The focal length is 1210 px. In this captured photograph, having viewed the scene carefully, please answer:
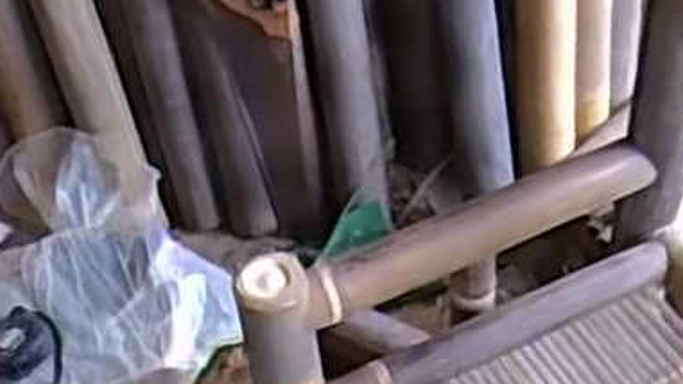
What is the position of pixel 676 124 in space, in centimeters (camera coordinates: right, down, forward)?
(34.0, -6.8, 122.4)

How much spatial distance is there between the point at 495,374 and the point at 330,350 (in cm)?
38.6

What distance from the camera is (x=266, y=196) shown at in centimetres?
172.3

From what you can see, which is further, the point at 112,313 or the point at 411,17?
the point at 411,17

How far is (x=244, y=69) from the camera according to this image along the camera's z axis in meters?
1.615

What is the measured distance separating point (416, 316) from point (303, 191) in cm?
24.0

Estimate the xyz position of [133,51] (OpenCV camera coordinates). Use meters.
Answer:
(-0.272, -0.184, 1.593)

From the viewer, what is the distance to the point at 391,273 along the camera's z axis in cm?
117.7

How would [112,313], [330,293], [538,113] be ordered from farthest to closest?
[538,113] → [112,313] → [330,293]

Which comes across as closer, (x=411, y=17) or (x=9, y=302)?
(x=9, y=302)

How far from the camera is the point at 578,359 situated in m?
1.241

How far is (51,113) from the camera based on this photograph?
5.465ft

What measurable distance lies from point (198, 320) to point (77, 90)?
35.2 cm

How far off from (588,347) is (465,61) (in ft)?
1.835

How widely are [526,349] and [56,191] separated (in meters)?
0.759

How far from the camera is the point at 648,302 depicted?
130.5 centimetres

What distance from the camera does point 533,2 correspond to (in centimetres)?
164.5

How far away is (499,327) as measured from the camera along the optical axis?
49.70 inches

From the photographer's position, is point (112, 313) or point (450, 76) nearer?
point (112, 313)

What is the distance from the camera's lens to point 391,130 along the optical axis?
5.924ft

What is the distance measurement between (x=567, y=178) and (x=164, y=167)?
26.23 inches

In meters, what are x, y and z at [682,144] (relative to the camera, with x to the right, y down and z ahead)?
(0.350, -0.049, 1.240)

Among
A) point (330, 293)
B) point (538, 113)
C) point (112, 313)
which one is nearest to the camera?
point (330, 293)
